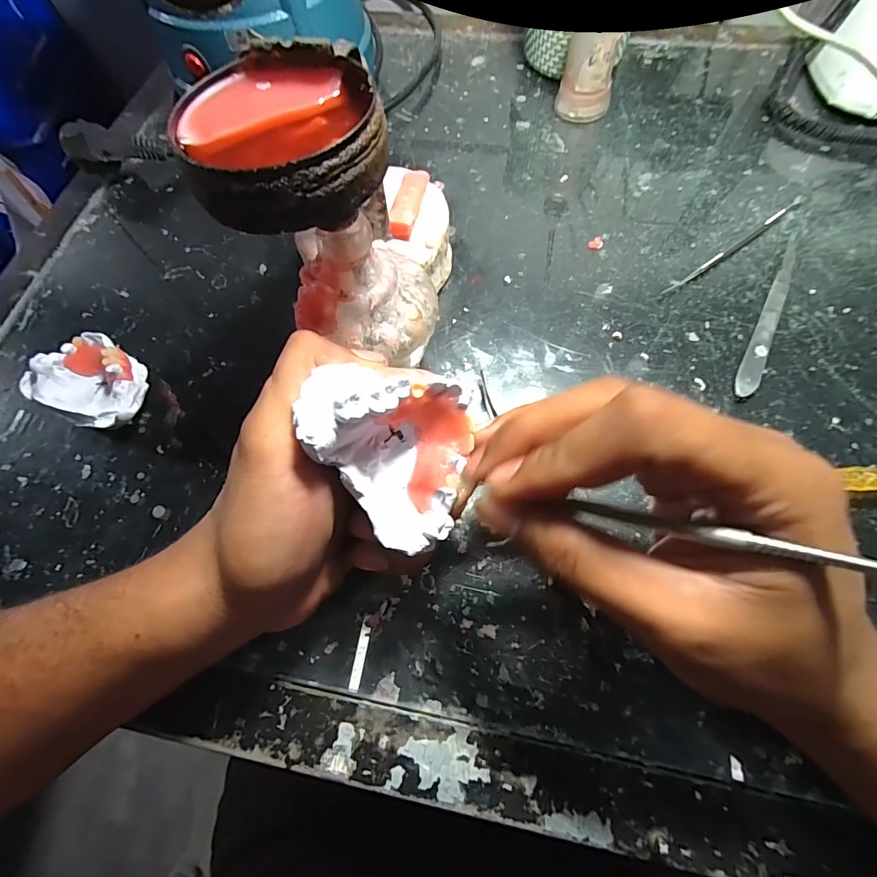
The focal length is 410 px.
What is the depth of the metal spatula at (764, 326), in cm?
26.1
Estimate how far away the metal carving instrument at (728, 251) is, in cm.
28.3
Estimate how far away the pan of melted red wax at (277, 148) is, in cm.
14.6
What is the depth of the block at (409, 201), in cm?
25.2
